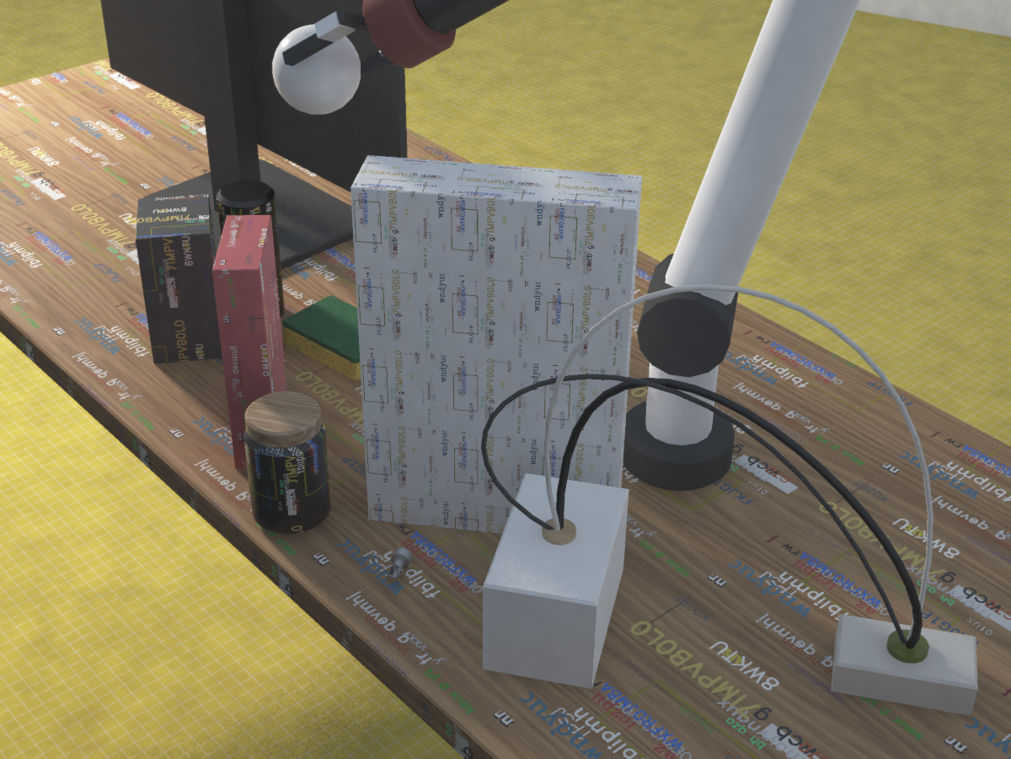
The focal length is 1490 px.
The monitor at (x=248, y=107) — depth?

150.7 centimeters

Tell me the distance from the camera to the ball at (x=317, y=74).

110.0 centimeters

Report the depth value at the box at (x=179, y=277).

132.7 centimeters

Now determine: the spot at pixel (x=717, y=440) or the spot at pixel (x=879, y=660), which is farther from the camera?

The spot at pixel (x=717, y=440)

